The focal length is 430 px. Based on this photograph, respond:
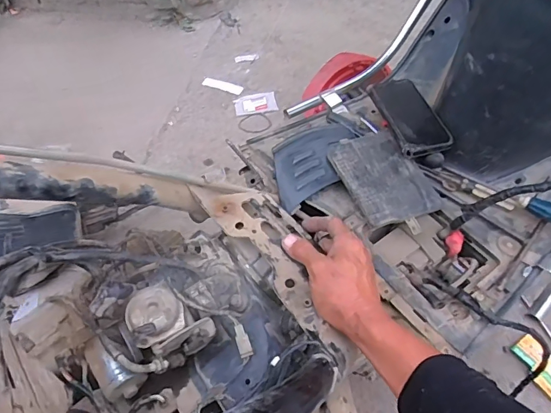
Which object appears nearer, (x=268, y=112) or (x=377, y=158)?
(x=377, y=158)

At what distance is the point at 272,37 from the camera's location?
4.336 ft

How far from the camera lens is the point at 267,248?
51.1 centimetres

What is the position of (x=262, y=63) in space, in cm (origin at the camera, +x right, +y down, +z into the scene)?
(-4.0, -42.1, 127.3)

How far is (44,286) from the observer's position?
0.92 metres

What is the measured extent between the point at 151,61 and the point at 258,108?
16.08 inches

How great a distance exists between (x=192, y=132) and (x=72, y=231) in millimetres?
419

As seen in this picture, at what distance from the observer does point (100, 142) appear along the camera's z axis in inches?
44.70

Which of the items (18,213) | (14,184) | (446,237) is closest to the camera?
(14,184)

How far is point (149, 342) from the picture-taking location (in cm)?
42.3

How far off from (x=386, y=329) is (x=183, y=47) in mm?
1158

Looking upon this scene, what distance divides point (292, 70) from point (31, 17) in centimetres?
97.6

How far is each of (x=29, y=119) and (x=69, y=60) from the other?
0.24m

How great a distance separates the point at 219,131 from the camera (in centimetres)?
114.1

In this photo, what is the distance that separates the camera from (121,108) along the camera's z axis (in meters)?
1.21

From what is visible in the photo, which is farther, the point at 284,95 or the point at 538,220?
the point at 284,95

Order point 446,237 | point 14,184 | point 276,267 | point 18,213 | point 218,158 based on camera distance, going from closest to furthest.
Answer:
point 14,184, point 276,267, point 446,237, point 18,213, point 218,158

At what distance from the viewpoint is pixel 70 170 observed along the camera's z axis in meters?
0.44

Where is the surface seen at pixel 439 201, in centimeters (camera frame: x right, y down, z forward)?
(23.7, -0.8, 64.7)

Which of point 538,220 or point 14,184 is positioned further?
point 538,220

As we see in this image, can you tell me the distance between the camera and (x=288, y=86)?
47.48 inches

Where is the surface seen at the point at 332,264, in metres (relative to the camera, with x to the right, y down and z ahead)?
(0.059, 0.062, 0.463)

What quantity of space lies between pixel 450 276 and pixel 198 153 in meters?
0.69
